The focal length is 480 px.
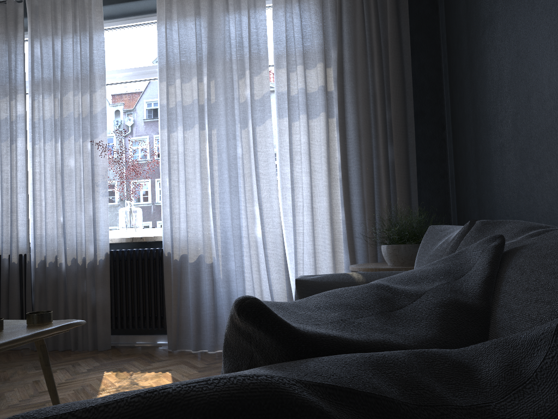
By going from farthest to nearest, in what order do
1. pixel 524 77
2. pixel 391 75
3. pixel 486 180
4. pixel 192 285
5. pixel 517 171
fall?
pixel 192 285 → pixel 391 75 → pixel 486 180 → pixel 517 171 → pixel 524 77

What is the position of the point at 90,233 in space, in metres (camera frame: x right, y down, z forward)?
(-1.42, 0.12, 3.64)

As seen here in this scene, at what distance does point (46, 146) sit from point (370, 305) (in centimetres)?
372

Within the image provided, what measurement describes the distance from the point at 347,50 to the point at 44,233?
2.66m

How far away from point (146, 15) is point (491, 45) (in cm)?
299

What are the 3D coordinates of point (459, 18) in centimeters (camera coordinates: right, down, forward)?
(102, -112, 273)

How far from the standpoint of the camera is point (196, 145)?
11.6 ft

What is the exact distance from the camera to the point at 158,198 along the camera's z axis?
13.1 feet

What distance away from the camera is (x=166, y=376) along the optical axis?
282 centimetres

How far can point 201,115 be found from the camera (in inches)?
137

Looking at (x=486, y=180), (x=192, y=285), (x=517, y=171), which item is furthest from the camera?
(x=192, y=285)

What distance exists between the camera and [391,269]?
7.59 ft

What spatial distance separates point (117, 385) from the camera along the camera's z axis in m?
2.68

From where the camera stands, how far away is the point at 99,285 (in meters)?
3.60

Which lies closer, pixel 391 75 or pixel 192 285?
pixel 391 75

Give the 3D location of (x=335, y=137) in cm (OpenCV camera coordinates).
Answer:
(39, -54, 329)

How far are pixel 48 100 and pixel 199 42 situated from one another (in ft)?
4.24

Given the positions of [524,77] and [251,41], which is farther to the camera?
[251,41]

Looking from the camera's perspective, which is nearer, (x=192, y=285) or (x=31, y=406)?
(x=31, y=406)

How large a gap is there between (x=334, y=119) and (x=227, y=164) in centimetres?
82

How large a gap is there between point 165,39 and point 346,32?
52.1 inches

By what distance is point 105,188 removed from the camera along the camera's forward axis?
3.67 meters

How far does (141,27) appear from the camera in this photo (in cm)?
408
